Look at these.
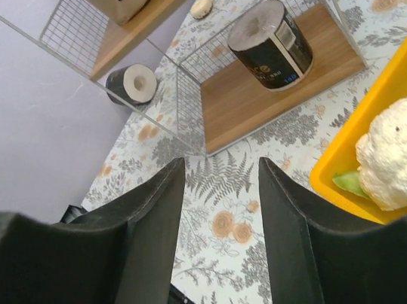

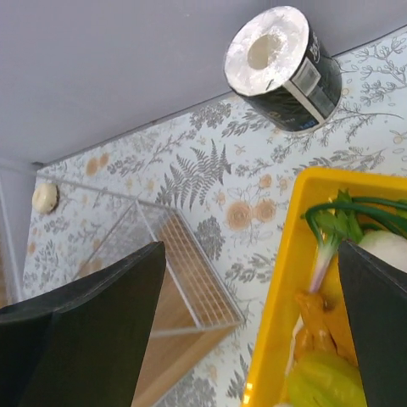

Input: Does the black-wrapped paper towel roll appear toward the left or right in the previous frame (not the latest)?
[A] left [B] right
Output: B
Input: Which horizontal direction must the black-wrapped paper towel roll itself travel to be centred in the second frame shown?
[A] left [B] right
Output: A
